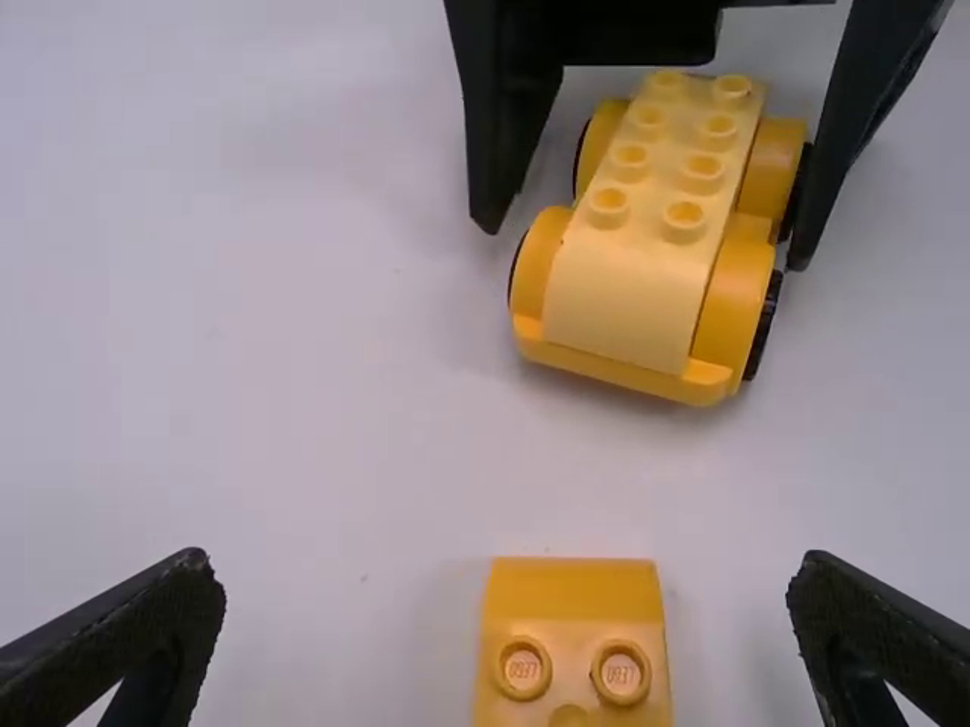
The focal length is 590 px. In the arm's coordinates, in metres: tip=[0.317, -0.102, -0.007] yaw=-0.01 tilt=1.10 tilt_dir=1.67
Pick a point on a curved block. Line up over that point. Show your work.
Curved block: pixel (576, 644)
Going straight down, the gripper lands at: (514, 603)
Offset right in the picture ~ 0.010 m
Offset up in the picture ~ -0.007 m
Picture right, in the arm's axes = (cos(yaw), sin(yaw)) = (cos(-0.01), sin(-0.01)) = (1.000, -0.010)
Picture up, in the arm's axes = (-sin(yaw), cos(yaw)) = (0.010, 1.000)
Move = offset right * picture right + offset up * picture up = 0.010 * (1.000, -0.010) + (-0.007) * (0.010, 1.000) = (0.010, -0.007) m
Goal = tip + move = (0.317, -0.102) + (0.010, -0.007) = (0.327, -0.109) m
Length of the move = sqrt(0.010**2 + (-0.007)**2) = 0.012 m
Lined up to begin with (within 0.02 m)? 0.012 < 0.02, so yes
